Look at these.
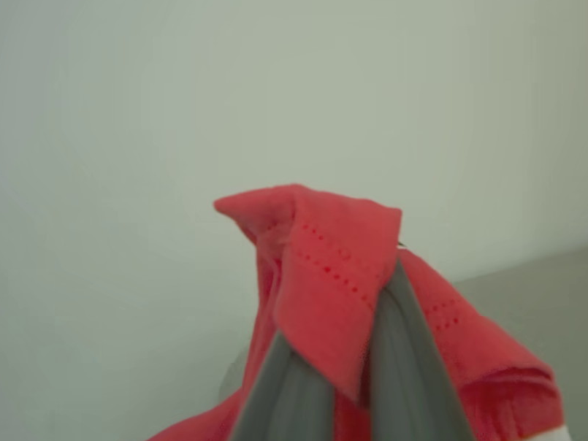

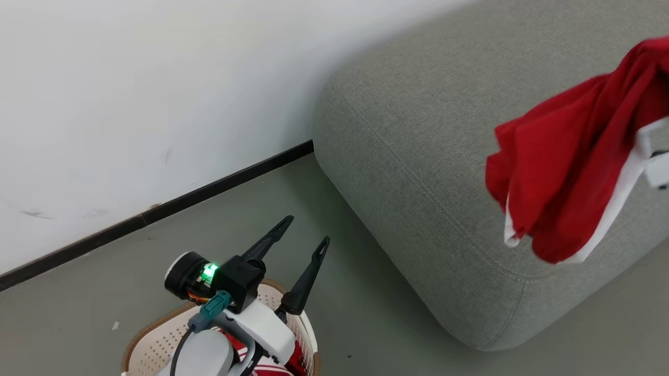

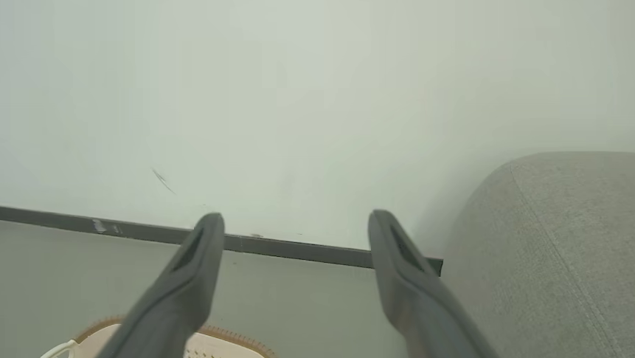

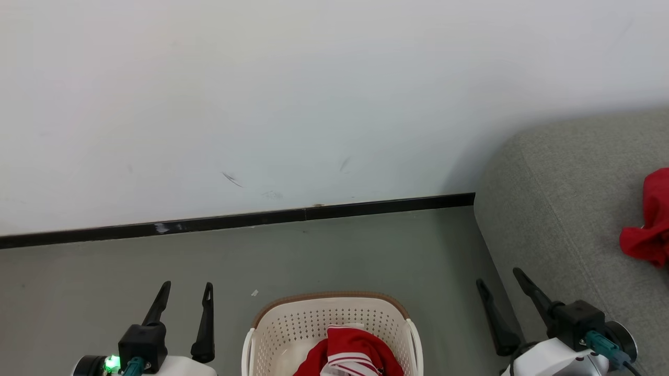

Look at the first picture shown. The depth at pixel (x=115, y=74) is 52 centimetres.
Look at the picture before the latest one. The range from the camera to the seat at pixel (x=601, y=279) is 30 centimetres.
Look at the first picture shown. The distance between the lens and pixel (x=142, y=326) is 66 centimetres.
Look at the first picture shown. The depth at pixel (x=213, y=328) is 70 centimetres.
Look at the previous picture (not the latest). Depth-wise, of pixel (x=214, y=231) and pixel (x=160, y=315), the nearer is pixel (x=160, y=315).
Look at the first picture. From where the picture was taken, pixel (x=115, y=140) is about 55 centimetres away.
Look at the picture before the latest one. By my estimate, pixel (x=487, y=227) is 45 centimetres from the camera.
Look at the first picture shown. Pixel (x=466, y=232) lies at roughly 76 centimetres from the camera.
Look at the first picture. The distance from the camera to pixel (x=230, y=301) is 68 centimetres.
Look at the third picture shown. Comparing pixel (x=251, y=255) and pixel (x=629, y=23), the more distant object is pixel (x=251, y=255).
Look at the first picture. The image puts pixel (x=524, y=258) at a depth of 84 centimetres.
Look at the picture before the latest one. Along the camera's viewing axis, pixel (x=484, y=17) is 50 centimetres out.
